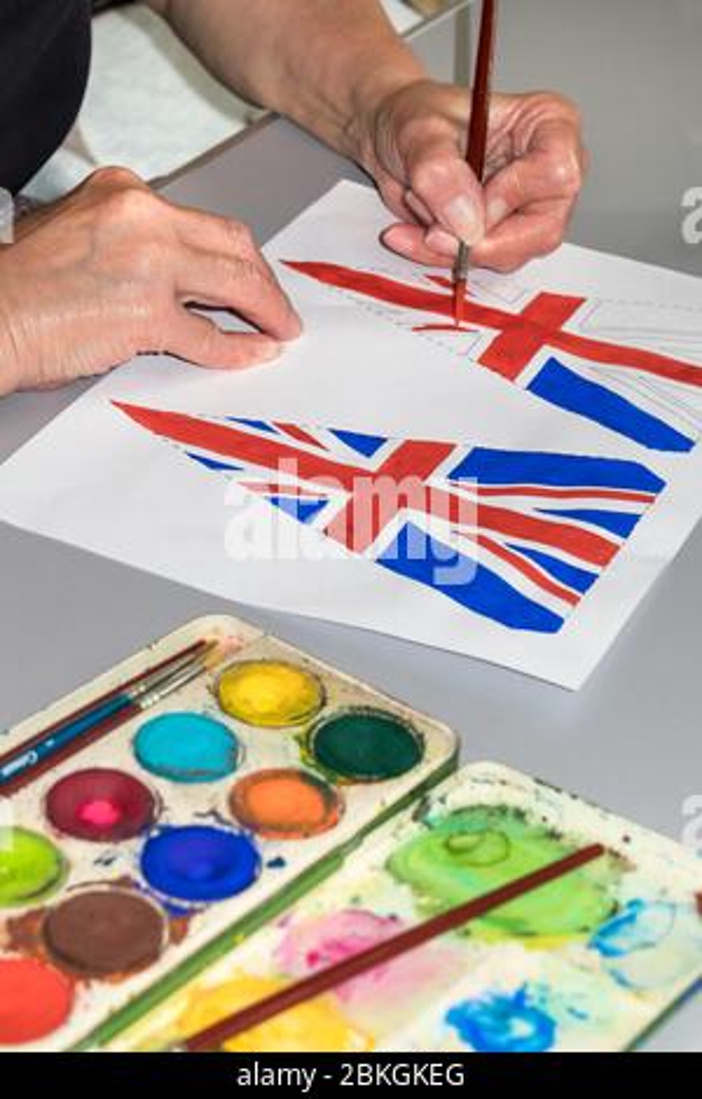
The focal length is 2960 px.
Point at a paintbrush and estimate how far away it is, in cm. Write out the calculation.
Pixel: (382, 952)
Edges: (181, 1046), (602, 849)
Apparent size = √((602 - 181)² + (1046 - 849)²) = 465 px
Physical size ≈ 14.0 cm
Distance = focal length · physical size / apparent size = 2960 · 14.0 / 465 = 89.1 cm
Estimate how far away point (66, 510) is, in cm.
109.7
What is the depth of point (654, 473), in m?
1.127
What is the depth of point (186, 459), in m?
1.125
